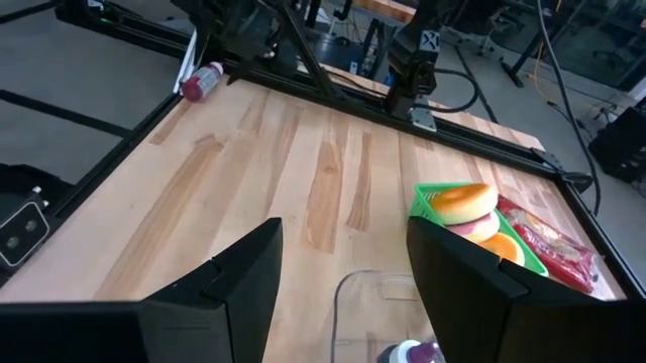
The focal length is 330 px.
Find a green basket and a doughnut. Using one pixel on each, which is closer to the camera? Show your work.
Green basket: at (427, 191), depth ~ 44.3 cm
Doughnut: at (462, 203), depth ~ 39.8 cm
Comparison: 39.8 < 44.3
Closer to the camera: doughnut
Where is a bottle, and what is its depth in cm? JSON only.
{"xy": [205, 79], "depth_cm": 52.0}
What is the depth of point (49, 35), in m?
1.966
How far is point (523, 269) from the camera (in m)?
0.069
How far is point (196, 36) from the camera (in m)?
0.533
